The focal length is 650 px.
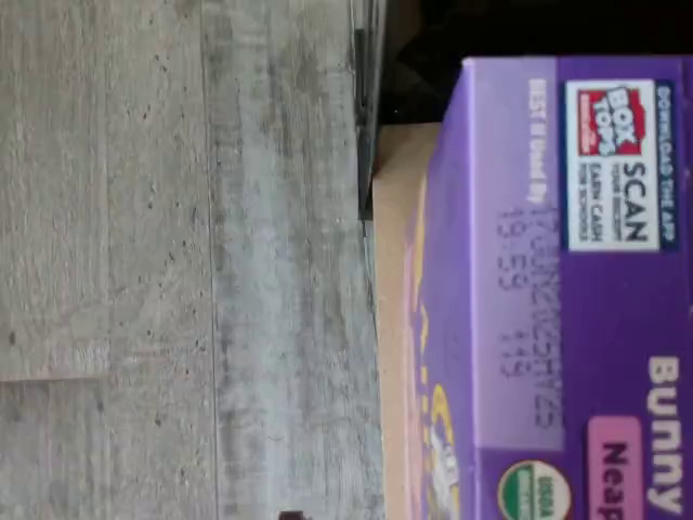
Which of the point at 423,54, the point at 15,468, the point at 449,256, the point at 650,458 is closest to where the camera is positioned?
the point at 650,458

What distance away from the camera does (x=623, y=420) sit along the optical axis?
9.0 centimetres

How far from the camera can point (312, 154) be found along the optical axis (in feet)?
1.223

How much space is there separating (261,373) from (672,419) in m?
0.290

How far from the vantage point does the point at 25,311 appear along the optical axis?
1.188 ft

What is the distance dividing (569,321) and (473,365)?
0.048 ft

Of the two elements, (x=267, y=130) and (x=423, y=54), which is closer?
(x=423, y=54)

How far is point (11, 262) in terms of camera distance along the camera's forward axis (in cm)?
36.5

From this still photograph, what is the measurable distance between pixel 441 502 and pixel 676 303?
0.060 meters

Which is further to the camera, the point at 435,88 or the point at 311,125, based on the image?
the point at 311,125

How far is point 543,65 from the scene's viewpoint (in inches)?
3.73

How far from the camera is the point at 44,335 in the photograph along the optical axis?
361 mm

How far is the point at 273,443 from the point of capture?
1.174 ft

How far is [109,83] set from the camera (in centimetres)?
37.4

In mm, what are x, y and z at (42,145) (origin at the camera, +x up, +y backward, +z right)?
(71, -370, -176)

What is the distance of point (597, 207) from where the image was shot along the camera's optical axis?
0.093 metres

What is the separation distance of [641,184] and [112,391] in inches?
12.87

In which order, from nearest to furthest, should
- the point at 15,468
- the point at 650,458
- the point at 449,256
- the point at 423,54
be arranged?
the point at 650,458 → the point at 449,256 → the point at 423,54 → the point at 15,468

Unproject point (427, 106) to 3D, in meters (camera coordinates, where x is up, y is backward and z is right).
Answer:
(0.072, -0.284, 0.031)

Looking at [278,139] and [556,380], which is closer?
[556,380]

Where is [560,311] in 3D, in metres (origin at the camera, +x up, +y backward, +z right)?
(-0.006, -0.092, 0.029)

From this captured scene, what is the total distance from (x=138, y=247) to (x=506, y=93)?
12.09 inches

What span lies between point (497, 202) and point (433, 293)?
45 millimetres
